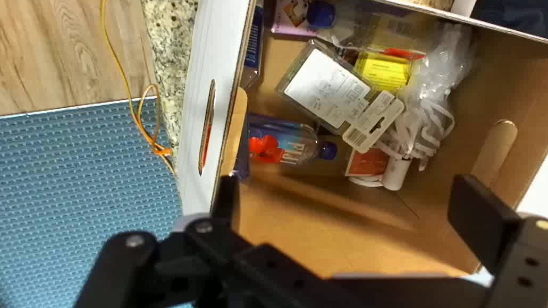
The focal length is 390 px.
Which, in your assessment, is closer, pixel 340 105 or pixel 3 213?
pixel 340 105

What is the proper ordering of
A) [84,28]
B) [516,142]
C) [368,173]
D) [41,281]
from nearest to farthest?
[516,142], [368,173], [84,28], [41,281]

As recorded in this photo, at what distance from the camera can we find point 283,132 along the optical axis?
586mm

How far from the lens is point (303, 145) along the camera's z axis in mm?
595

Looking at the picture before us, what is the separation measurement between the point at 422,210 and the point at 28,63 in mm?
1263

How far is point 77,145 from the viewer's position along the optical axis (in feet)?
4.760

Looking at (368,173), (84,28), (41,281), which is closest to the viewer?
(368,173)

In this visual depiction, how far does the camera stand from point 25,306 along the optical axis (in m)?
1.816

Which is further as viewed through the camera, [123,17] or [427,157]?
[123,17]

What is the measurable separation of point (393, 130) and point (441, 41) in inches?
5.48

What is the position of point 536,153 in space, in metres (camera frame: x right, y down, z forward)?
(0.312, -0.001, 0.464)

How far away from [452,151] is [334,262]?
0.253m

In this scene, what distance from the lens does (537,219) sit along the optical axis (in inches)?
4.79

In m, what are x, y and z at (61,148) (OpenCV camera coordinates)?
(-0.781, -0.019, 1.440)

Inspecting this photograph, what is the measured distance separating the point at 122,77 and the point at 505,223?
1404 mm

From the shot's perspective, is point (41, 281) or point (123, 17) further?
point (41, 281)

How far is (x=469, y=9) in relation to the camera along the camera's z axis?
1.926 ft

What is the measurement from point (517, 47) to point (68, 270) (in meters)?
1.900

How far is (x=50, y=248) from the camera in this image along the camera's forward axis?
167.8 centimetres

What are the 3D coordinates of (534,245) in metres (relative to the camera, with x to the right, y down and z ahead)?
(0.069, 0.024, 0.103)

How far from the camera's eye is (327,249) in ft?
1.692

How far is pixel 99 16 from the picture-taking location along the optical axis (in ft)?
4.093

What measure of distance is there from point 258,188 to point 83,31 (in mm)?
979
